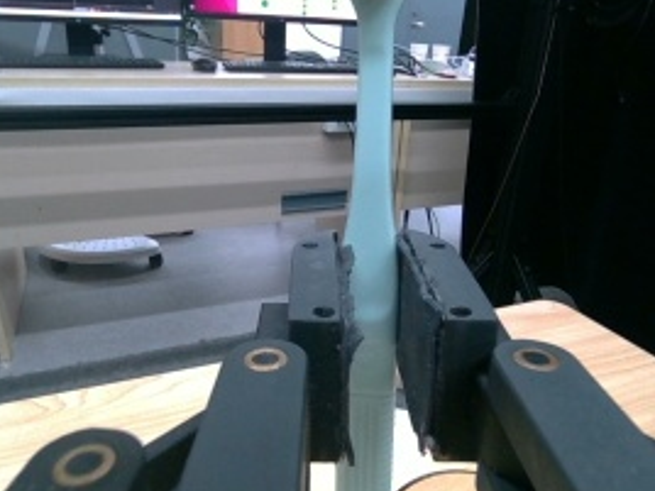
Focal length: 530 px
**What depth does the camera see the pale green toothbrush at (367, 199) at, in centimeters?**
about 9.6 cm

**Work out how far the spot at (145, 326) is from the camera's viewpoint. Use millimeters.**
about 1631 mm

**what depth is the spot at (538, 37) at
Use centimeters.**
about 130.4 cm

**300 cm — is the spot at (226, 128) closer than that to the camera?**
yes

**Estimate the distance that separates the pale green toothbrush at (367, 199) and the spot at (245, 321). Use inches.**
about 64.4 in

